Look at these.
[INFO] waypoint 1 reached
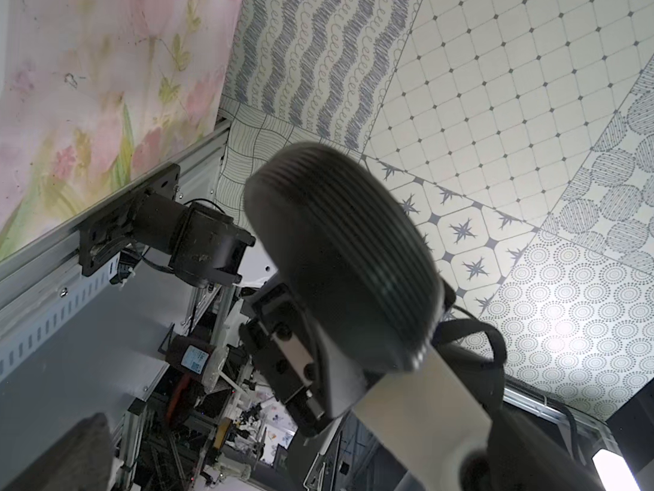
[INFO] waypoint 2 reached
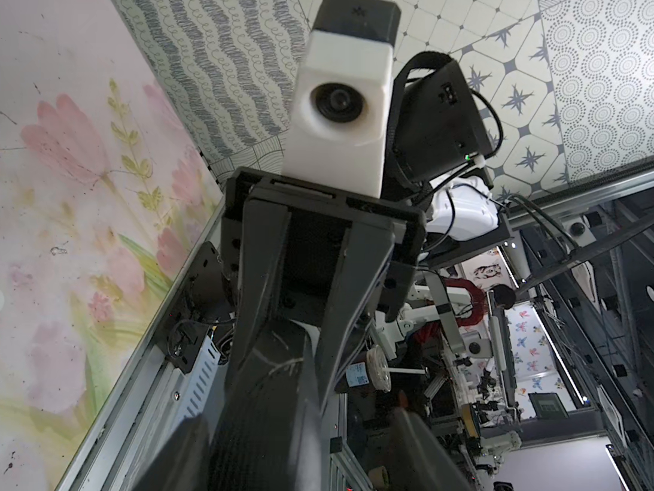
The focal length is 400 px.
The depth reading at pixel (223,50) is 27 inches.
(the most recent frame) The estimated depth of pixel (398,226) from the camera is 8 inches.
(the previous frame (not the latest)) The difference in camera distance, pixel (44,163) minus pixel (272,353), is 4 inches.
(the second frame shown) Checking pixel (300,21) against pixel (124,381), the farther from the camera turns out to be pixel (300,21).
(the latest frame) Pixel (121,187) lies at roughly 20 inches from the camera.
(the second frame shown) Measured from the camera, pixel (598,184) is 31 inches away.
